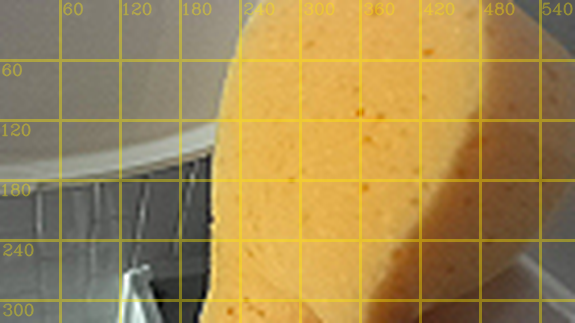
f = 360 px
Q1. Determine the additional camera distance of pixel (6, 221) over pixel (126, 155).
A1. about 31.3 cm

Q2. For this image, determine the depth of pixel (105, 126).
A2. about 22.3 cm

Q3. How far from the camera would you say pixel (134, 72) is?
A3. about 21.6 cm

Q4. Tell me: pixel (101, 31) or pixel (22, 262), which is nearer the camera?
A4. pixel (101, 31)

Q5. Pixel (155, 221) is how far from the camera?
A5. about 69.7 cm

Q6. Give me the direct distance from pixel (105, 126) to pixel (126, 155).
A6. about 2.1 cm

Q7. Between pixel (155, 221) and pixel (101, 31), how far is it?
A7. about 55.3 cm

